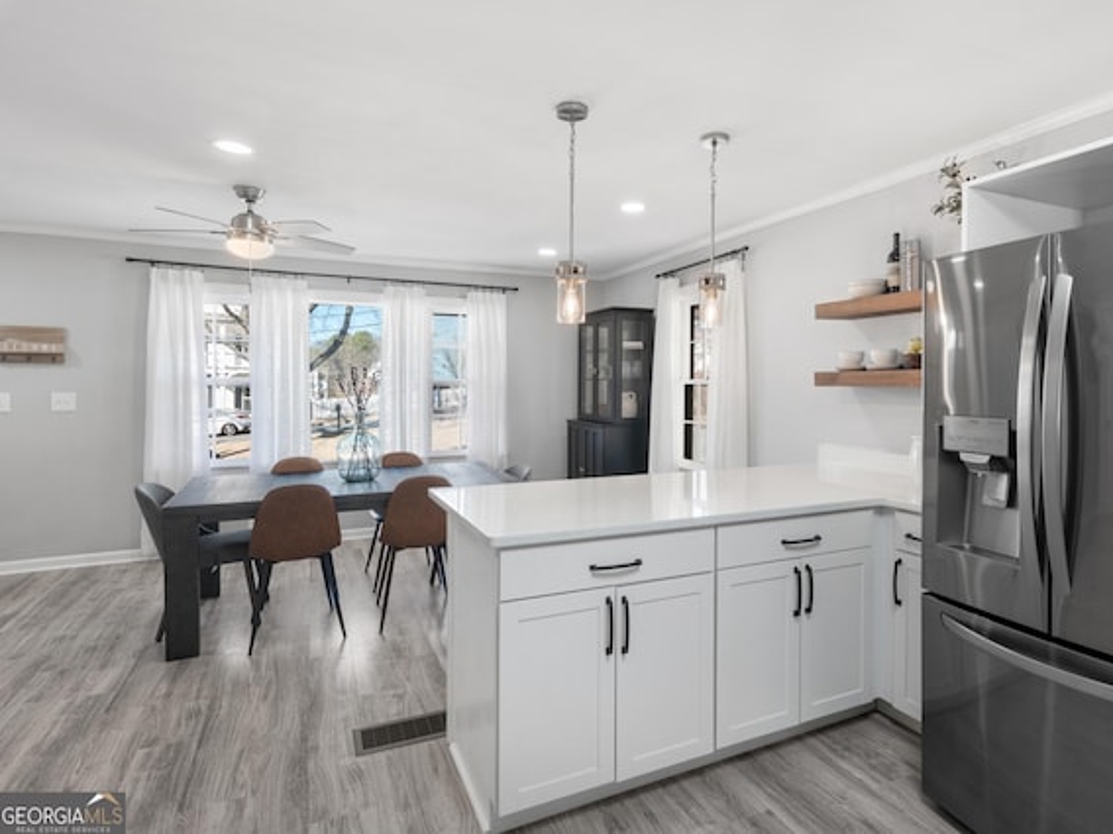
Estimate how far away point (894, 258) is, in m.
3.245
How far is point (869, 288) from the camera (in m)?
3.305
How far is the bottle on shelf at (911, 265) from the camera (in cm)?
315.2
